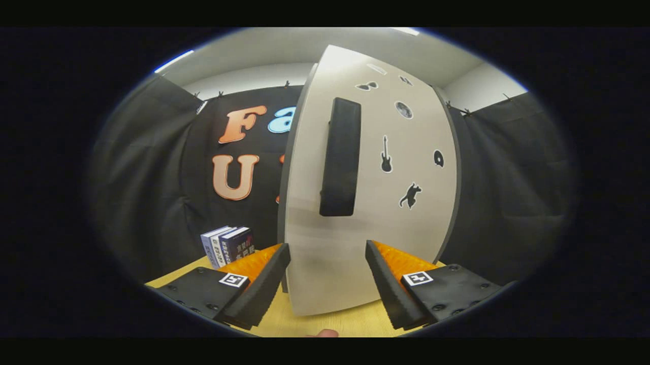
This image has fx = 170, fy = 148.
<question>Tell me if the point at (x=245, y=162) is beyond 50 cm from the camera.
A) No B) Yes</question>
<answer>B)</answer>
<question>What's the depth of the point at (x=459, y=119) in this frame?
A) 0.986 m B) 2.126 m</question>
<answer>A)</answer>
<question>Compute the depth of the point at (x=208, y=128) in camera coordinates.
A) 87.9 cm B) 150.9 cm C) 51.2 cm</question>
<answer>A)</answer>
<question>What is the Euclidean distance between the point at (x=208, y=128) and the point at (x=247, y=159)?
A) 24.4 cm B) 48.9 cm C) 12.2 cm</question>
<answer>B)</answer>
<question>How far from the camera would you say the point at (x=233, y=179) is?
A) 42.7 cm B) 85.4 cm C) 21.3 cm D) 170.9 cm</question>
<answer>B)</answer>
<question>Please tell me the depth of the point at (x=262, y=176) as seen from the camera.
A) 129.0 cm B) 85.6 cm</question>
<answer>B)</answer>
